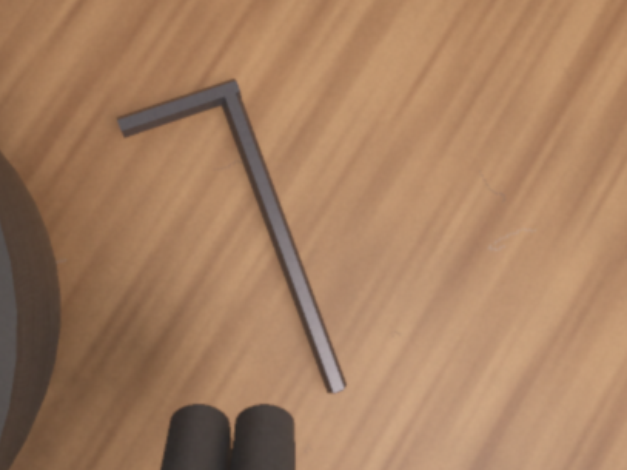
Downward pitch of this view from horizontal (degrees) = 80
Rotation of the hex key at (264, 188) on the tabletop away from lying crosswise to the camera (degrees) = 70
